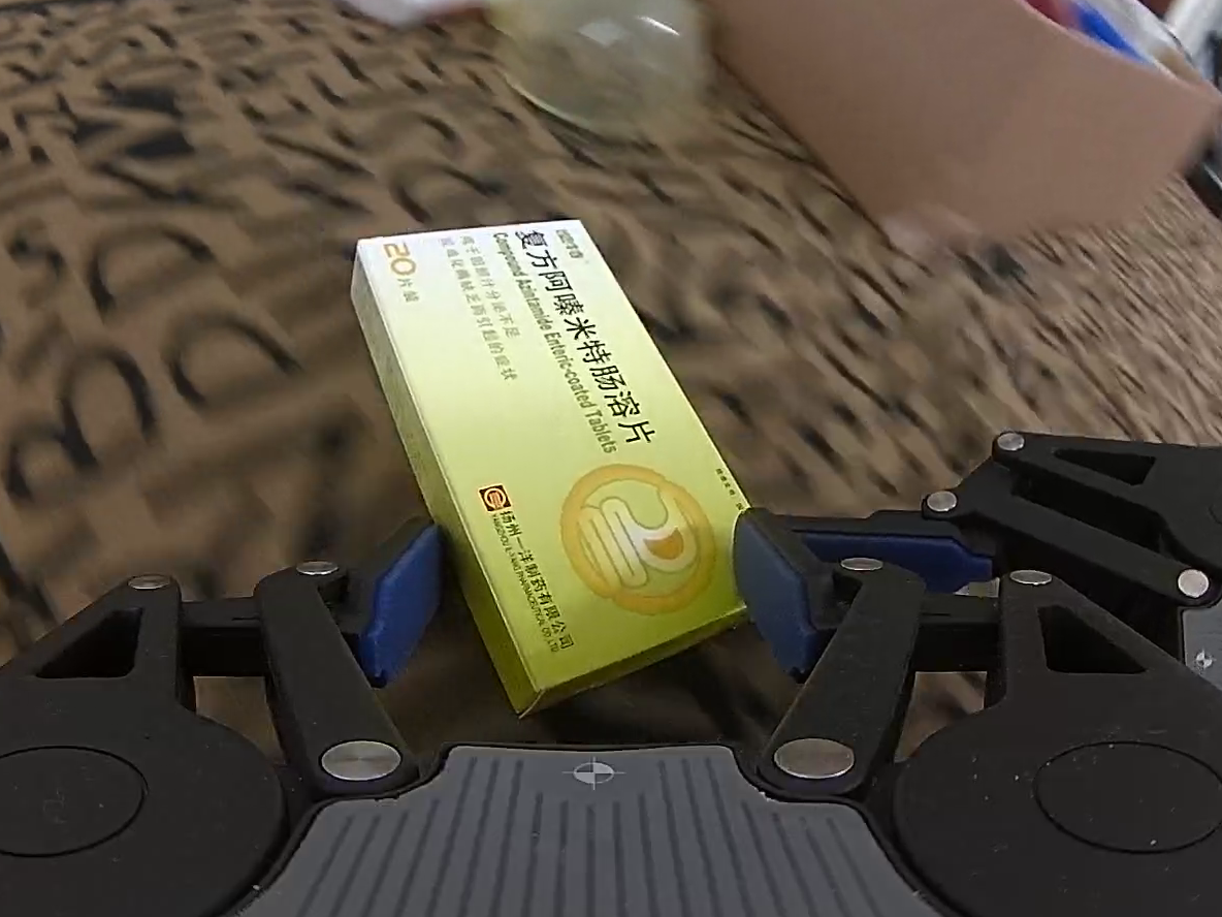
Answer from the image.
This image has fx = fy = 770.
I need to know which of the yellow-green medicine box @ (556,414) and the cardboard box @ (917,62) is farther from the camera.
The cardboard box is the more distant one.
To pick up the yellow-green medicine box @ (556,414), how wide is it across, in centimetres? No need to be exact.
About 6 cm across.
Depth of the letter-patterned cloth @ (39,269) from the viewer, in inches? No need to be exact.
It's 7 in away.
